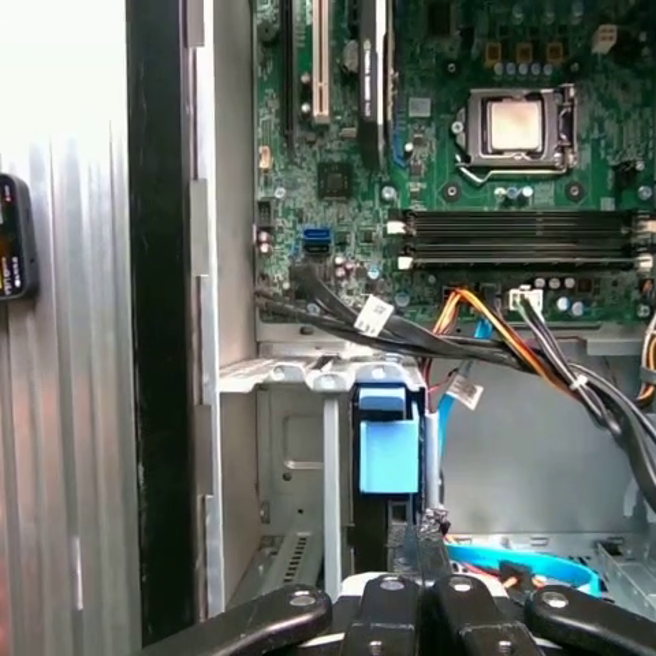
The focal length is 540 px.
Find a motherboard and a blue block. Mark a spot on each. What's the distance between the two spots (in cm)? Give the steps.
Motherboard: pixel (451, 144), depth ≈ 32.9 cm
Blue block: pixel (387, 443), depth ≈ 19.6 cm
Difference across the image ≈ 16.1 cm
Depth difference = 32.9 - 19.6 = 13.3 cm
Distance = sqrt(difference across the image^2 + depth difference^2) = sqrt(16.1^2 + 13.3^2) = 20.9 cm
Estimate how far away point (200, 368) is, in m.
0.182
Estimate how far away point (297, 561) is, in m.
0.302
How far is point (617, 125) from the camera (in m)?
0.328
